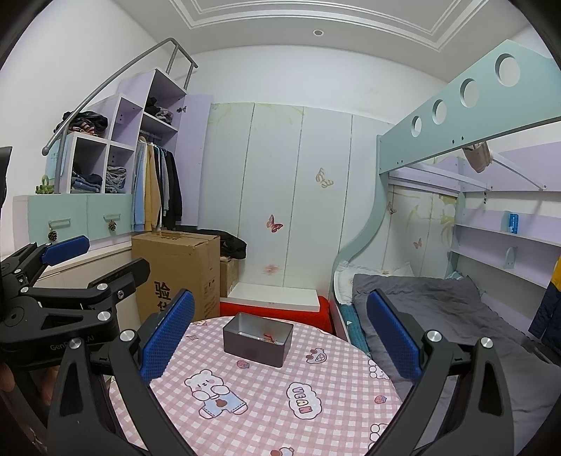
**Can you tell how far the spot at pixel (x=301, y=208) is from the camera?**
5.2 ft, roughly.

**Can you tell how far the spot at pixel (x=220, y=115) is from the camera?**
5.1 ft, roughly.

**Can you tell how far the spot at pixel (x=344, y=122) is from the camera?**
4.9 ft, roughly.

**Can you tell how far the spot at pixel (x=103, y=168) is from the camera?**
2.7 ft, roughly.

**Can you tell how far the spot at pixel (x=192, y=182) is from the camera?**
5.1 ft, roughly.

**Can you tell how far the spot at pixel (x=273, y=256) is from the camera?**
5.4 ft, roughly.

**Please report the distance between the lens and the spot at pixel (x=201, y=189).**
I'd say 5.3 ft.

